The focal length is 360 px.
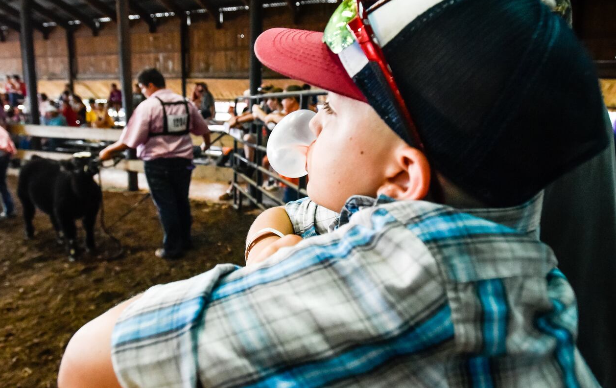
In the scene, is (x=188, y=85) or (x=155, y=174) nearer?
(x=155, y=174)

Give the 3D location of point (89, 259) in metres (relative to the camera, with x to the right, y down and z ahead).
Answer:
(-2.56, 0.76, 4.09)

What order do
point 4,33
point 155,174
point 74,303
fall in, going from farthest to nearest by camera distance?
point 4,33, point 155,174, point 74,303

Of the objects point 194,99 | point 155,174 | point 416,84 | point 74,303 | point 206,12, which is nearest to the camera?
point 416,84

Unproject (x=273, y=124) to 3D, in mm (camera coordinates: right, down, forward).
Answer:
(-423, -834, 4301)

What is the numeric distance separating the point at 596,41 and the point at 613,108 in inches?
83.0

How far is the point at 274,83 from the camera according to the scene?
13457 mm

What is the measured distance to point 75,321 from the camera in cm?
292

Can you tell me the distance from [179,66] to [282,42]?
15263 millimetres

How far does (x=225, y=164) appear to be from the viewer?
7.48 meters

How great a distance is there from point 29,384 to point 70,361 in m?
2.51

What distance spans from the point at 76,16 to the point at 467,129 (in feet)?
60.0

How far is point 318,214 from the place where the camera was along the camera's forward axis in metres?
0.95

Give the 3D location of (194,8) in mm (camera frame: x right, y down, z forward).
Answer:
(-4372, -7094, 13440)

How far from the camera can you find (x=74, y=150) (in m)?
10.3

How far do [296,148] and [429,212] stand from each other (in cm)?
58

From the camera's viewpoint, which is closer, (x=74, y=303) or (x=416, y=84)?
(x=416, y=84)

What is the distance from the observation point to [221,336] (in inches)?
17.2

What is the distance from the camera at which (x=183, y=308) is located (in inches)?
17.9

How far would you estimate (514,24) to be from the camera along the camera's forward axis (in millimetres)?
499

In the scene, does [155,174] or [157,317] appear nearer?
[157,317]

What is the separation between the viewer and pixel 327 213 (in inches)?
36.2

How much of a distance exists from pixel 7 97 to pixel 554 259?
715 inches
